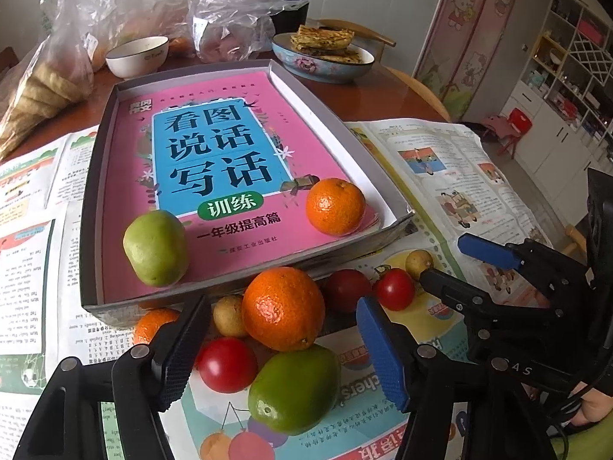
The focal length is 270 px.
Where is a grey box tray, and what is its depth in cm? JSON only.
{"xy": [95, 209], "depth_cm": 16.6}
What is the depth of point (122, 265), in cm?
15.8
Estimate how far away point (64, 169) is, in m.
0.21
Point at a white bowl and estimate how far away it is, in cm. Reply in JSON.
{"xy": [137, 56], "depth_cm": 29.3}
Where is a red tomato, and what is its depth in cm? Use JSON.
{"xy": [227, 363], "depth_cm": 12.0}
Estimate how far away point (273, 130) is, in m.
0.26
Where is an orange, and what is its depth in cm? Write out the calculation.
Position in the image: (335, 206)
Edges: (307, 196), (362, 218)
Apparent size = sqrt((362 - 307)^2 + (218 - 196)^2) = 59 px
Physical size ≈ 4.0 cm
Depth = focal length * physical size / apparent size = 270 * 4.0 / 59 = 18.3 cm
